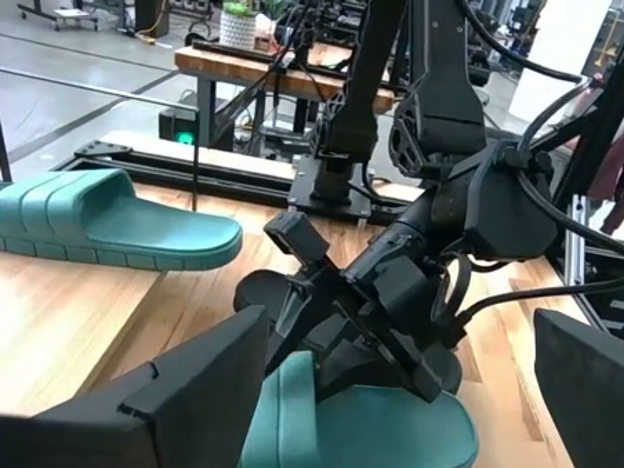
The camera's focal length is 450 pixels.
| the teal slide at [65, 216] depth (from camera) | 384 mm |
| the teal slide at [65, 216] left-right relation to gripper | left |
